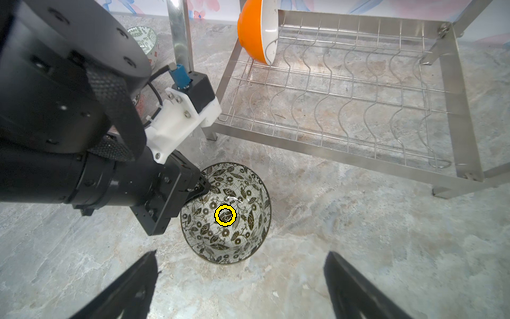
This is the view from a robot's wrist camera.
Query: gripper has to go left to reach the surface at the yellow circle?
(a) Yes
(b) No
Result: (a)
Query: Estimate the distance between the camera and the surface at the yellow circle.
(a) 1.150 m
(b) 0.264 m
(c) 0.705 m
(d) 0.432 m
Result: (b)
